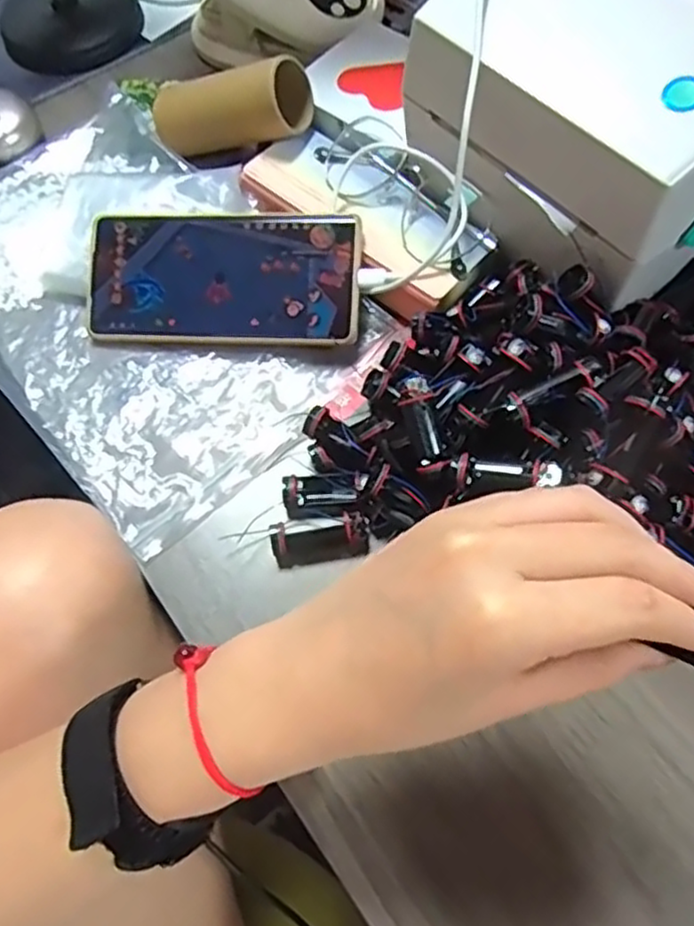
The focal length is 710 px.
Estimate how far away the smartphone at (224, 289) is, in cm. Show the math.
Opposite edges: (89, 283), (358, 283)
True size across the line of sight: about 15.7 cm
Size in pixels = 358 - 89 = 269 px
Distance from the camera = focal length * true size / size in pixels = 710 * 15.7 / 269 = 41.4 cm
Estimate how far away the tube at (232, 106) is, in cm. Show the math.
Opposite edges: (155, 129), (311, 89)
True size across the line of sight: about 10.2 cm
Size in pixels = sqrt((311 - 155)^2 + (129 - 89)^2) = 161 px
Distance from the camera = focal length * true size / size in pixels = 710 * 10.2 / 161 = 45.0 cm
